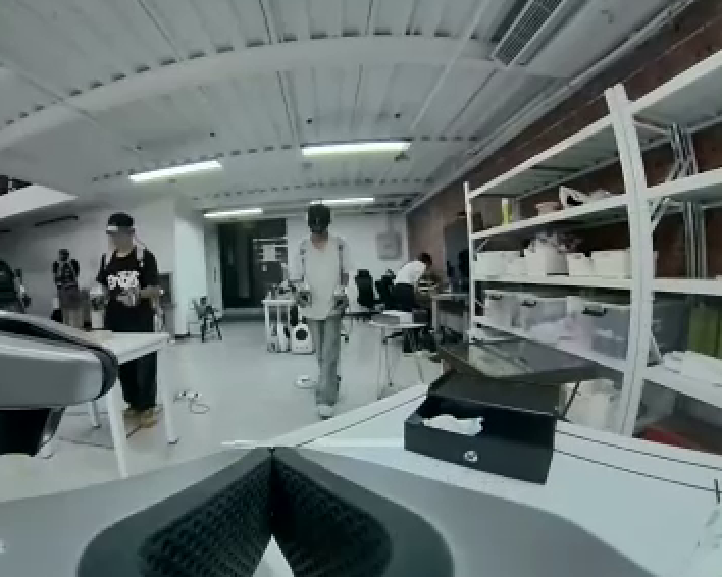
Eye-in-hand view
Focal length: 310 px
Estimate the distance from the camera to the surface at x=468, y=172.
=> 4.57 m
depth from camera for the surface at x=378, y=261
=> 5.65 m
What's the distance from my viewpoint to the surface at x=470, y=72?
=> 2.64 m
